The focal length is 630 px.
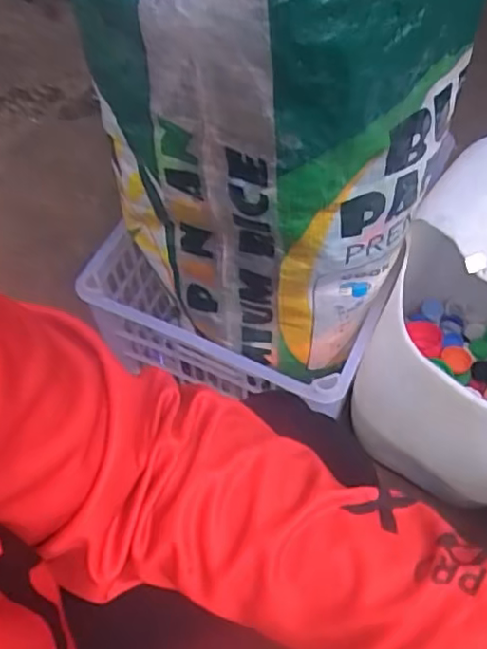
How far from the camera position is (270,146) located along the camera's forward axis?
42.5cm

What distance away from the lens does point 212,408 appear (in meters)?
0.32

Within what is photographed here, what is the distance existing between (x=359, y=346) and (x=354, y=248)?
135 mm

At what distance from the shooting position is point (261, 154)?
1.426 feet

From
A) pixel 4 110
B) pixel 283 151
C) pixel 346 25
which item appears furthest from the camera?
pixel 4 110

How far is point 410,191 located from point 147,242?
239mm

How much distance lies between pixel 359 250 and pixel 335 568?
0.31m

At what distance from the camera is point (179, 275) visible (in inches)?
23.79

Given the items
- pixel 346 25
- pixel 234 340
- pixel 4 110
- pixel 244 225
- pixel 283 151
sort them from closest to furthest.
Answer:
1. pixel 346 25
2. pixel 283 151
3. pixel 244 225
4. pixel 234 340
5. pixel 4 110

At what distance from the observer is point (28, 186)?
1044 millimetres

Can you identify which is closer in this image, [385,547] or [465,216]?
[385,547]

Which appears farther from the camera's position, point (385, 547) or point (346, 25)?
point (346, 25)

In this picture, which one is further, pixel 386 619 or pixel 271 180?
pixel 271 180

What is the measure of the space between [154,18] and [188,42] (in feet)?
0.09

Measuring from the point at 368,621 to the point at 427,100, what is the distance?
34.2 cm

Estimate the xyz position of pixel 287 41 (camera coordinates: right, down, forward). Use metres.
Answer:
(0.025, -0.151, 0.350)

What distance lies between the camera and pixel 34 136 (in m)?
1.09

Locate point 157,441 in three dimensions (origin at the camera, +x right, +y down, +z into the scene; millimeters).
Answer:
(-39, 55, 296)

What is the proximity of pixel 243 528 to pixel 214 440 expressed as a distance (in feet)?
0.15

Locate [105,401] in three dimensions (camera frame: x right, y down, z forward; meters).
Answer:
(-0.060, 0.035, 0.289)

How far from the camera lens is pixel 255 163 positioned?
1.457ft

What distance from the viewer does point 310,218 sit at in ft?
1.61

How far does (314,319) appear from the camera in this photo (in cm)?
61.4
